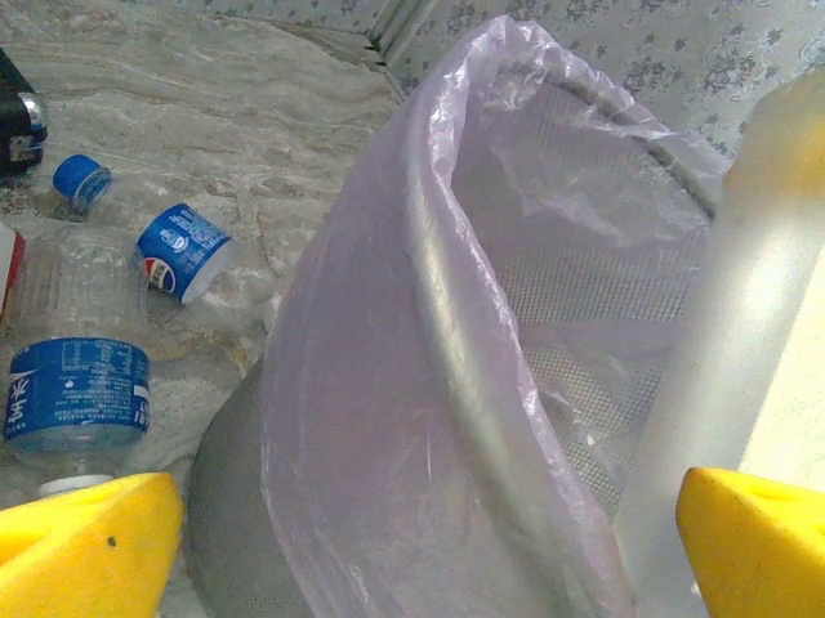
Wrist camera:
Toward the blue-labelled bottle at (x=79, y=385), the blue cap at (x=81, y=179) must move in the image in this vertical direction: down.
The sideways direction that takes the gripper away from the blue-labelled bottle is right.
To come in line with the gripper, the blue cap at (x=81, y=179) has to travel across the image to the right.
